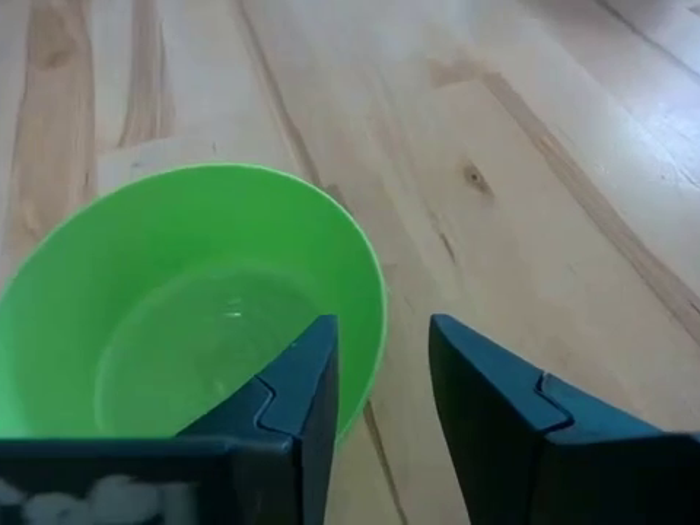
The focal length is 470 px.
Distance of the point at (471, 184) from the lens? Report lengths in inches.
8.6
The point at (105, 403) vs the point at (5, 56), which is nearer the lens?
point at (105, 403)
depth of the point at (382, 206)
Report lengths in inches.
8.4
How far off is the point at (565, 181) from whoever took this picture? Report lengths in inches.
8.5
Which of these two is further from the camera: the point at (420, 374), the point at (544, 159)?
point at (544, 159)
In three-dimensional space, how far apart are the point at (471, 184) and the point at (5, 56)? Report lengths in inches.
12.0
